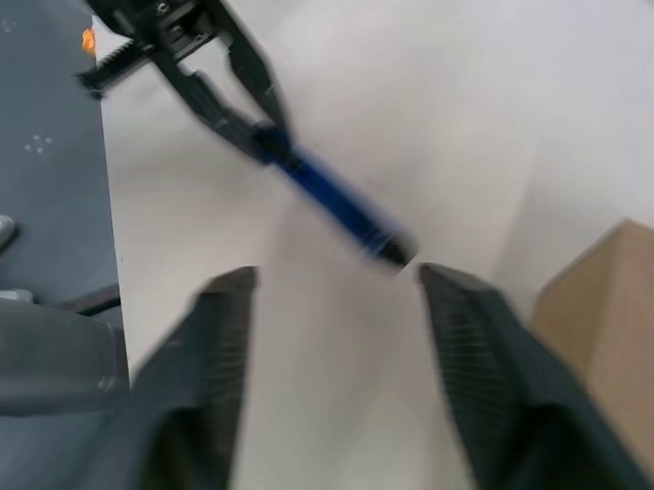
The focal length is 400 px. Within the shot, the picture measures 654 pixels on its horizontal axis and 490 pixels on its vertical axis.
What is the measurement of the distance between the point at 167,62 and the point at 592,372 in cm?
19.9

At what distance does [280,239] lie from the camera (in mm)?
189

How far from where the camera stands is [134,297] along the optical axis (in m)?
0.190

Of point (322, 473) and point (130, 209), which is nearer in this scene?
point (322, 473)

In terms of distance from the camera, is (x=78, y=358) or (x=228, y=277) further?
(x=78, y=358)

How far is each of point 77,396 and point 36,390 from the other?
47mm

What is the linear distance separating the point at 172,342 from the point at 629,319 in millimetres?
124

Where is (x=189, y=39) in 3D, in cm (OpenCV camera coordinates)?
(-6.1, -9.6, 18.7)

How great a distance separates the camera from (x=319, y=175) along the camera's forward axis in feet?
0.605

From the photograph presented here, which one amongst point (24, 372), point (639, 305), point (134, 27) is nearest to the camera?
point (639, 305)

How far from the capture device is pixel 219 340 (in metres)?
0.068

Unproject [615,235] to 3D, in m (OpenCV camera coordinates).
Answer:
(0.098, -0.003, 0.132)

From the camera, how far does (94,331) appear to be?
0.414m

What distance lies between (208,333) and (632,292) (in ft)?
0.406

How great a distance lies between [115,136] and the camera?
23.6 cm

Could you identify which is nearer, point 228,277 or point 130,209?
point 228,277

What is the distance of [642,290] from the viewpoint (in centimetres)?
12.0

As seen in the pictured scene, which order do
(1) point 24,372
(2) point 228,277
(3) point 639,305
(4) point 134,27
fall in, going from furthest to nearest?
(1) point 24,372 > (4) point 134,27 > (3) point 639,305 > (2) point 228,277

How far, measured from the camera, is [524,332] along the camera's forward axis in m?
0.068

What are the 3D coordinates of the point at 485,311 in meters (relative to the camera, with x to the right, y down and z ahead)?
(0.029, 0.012, 0.071)

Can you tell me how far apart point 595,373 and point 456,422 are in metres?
0.059

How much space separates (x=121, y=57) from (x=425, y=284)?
7.55 inches

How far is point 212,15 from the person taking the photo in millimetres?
184
